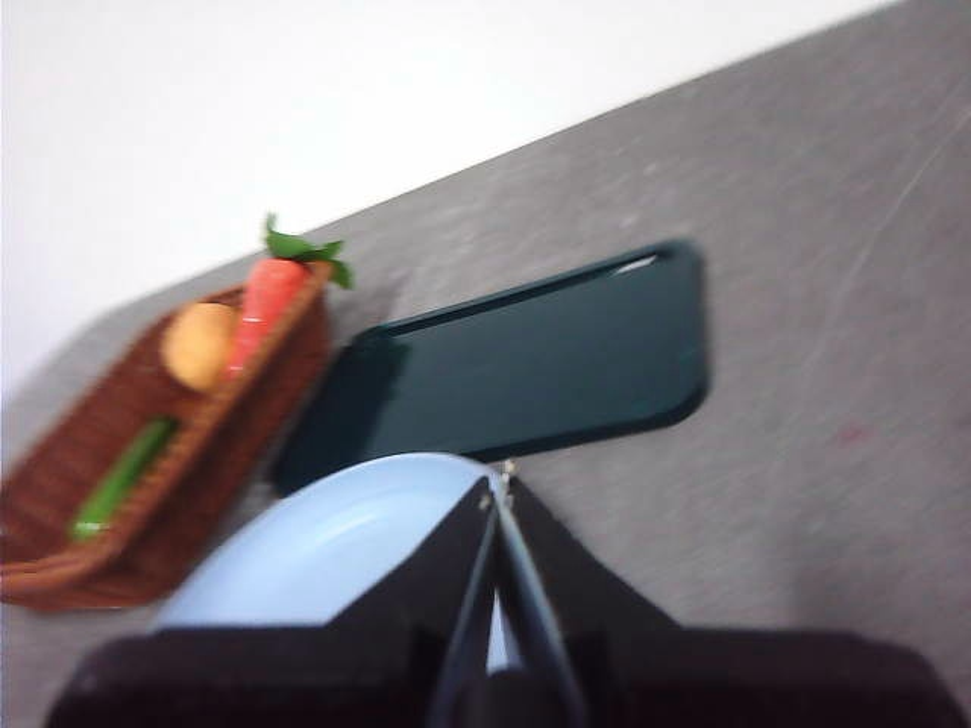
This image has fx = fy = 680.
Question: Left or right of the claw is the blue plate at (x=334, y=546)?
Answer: Left for the blue plate at (x=334, y=546).

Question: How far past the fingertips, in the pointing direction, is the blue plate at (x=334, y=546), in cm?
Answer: The blue plate at (x=334, y=546) is 18.4 centimeters ahead.

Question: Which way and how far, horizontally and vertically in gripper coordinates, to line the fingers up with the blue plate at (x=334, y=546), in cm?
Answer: Move 8.3 centimeters left and 14.0 centimeters down.

